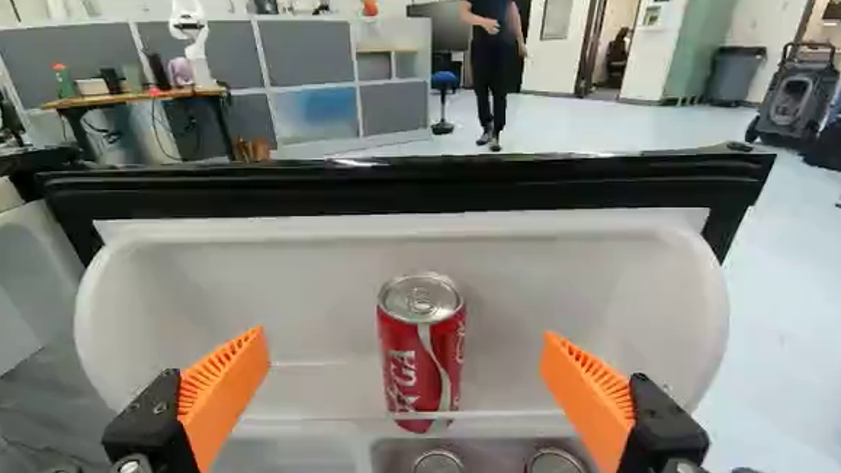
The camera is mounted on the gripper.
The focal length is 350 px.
will need to grip the red drink can seen at (421, 311), how wide is it
[A] 2.7 centimetres
[B] 5.0 centimetres
Answer:
B
So how long's the red drink can seen at (421, 311)?
[A] 24.7 centimetres
[B] 8.9 centimetres
[C] 14.8 centimetres
Answer:
B
